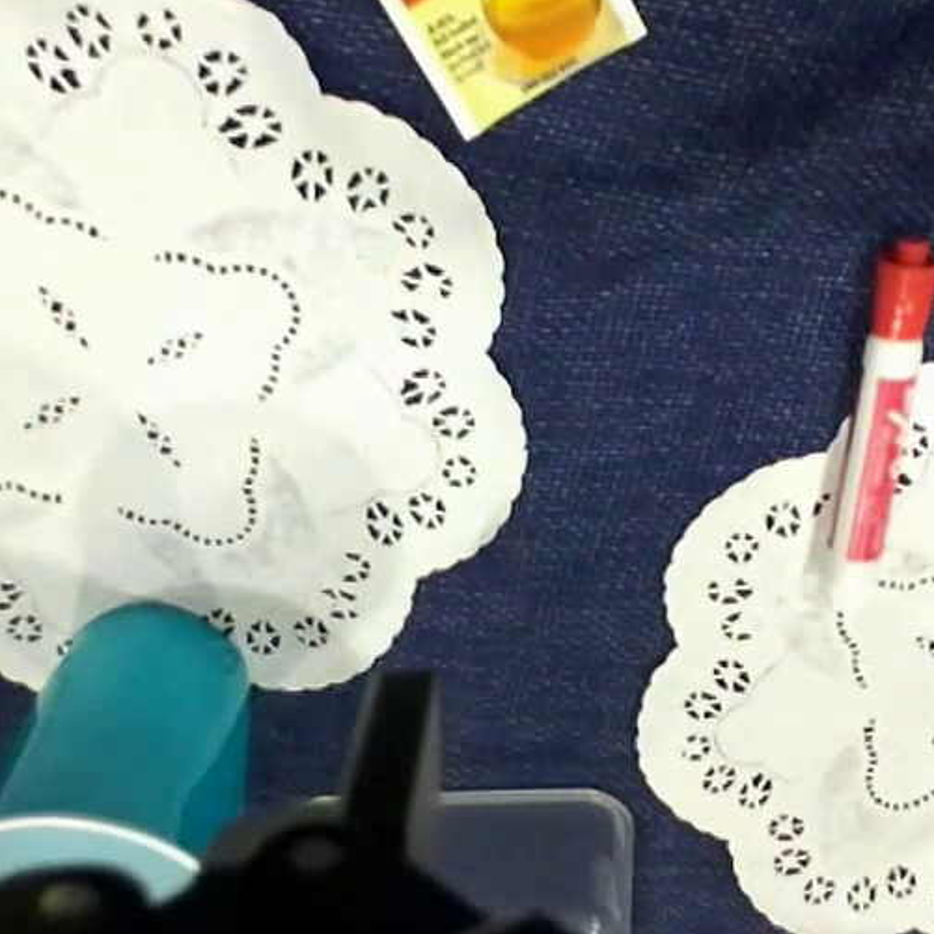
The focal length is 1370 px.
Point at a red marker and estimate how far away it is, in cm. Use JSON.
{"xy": [912, 267], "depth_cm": 38.1}
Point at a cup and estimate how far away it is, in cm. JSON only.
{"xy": [116, 793], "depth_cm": 36.2}
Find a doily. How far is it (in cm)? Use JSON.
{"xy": [912, 737], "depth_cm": 49.1}
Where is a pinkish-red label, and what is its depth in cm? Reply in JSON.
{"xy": [886, 429], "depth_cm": 40.4}
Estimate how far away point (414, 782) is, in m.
0.13
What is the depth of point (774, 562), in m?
0.45
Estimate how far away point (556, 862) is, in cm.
48.8
